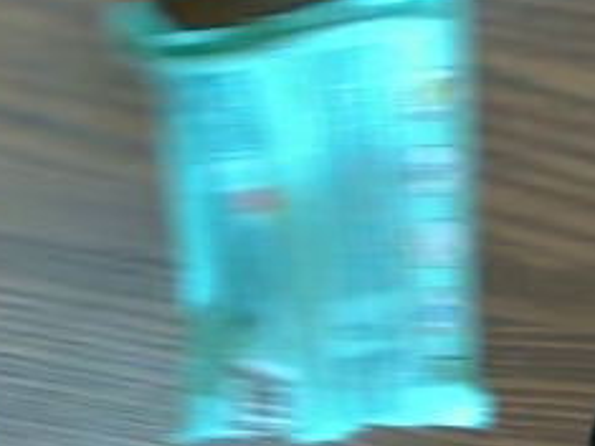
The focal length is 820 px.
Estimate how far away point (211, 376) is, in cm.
21.6
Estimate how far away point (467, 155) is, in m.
0.22
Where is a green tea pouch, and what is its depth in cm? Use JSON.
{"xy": [317, 95], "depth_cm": 19.0}
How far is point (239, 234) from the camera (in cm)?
20.0
